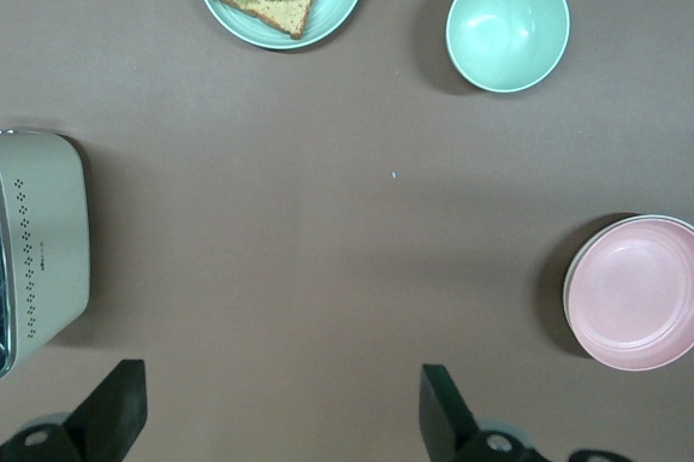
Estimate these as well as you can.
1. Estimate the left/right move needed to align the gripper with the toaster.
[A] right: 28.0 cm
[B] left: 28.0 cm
B
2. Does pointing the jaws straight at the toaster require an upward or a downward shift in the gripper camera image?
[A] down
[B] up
B
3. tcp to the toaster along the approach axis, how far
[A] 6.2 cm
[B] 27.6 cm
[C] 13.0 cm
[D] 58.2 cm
B
